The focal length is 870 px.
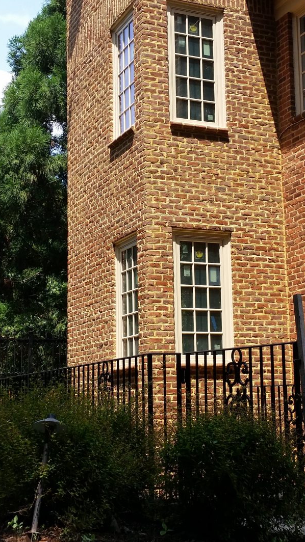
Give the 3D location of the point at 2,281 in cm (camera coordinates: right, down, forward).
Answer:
(-393, 28, 2295)

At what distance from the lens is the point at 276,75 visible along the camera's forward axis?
44.9ft

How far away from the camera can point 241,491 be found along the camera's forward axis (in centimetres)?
622

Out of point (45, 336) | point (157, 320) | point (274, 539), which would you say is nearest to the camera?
point (274, 539)

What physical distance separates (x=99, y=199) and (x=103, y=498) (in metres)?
8.29

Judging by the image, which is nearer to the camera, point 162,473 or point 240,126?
point 162,473

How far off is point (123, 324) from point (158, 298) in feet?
4.94

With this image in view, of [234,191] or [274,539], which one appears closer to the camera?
[274,539]

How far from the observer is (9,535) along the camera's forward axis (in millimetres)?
6506

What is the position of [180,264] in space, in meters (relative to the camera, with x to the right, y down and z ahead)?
(0.41, -0.09, 12.57)

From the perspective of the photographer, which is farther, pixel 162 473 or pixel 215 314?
pixel 215 314

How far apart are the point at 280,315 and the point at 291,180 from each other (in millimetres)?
2063

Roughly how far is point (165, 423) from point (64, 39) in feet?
60.8

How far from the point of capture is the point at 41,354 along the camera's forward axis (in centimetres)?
1986

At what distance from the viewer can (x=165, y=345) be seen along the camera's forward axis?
39.7 feet

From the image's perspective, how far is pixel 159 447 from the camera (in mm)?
7081

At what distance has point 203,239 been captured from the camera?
12.8 meters

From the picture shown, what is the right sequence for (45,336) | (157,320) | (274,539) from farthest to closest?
(45,336), (157,320), (274,539)

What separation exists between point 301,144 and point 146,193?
2.47 meters

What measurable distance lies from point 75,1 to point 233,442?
12.2m

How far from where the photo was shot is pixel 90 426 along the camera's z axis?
6.85 meters

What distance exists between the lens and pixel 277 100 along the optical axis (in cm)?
1359

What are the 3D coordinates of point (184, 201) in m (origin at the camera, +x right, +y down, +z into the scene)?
(0.47, -1.01, 12.63)
